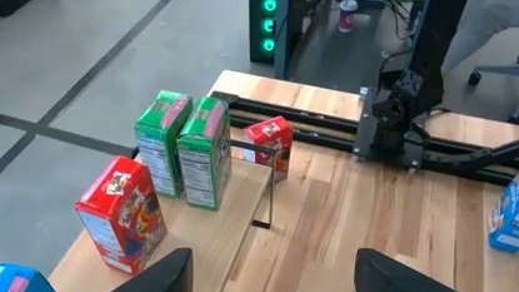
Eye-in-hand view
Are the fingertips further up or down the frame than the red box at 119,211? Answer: Down
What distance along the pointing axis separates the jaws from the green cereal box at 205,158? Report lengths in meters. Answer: 0.344m
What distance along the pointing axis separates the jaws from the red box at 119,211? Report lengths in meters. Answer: 0.268m
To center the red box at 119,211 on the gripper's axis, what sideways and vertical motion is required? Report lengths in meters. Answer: Left: 0.131m, down: 0.091m
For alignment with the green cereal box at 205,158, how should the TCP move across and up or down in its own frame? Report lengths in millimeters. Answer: Left: 53mm, down: 58mm
